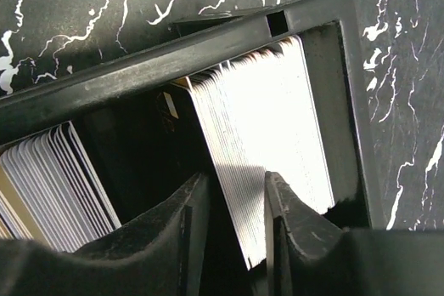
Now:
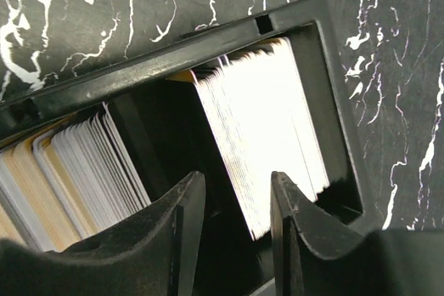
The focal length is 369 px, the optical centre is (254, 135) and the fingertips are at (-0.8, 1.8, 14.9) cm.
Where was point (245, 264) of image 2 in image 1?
out of view
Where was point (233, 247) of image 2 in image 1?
[229, 277]
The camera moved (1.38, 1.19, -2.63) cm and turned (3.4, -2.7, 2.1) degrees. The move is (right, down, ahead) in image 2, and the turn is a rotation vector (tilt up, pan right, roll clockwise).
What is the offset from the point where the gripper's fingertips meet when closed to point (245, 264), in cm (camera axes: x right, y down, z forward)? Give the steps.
Match in image 1: out of view, so can't triangulate
Estimated depth: about 18.1 cm
Right of the camera = (x - centre x) * depth / focal length = (245 - 254) * 18.1 / 369 = -0.4 cm
Down from the camera = (y - centre y) * depth / focal length = (264 - 135) * 18.1 / 369 = 6.3 cm
Offset = (right, down, depth) - fingertips = (-0.4, 6.3, 18.1) - (-0.8, 1.8, 14.9) = (0.4, 4.5, 3.2) cm
Would the fingertips close on that exact spot? no
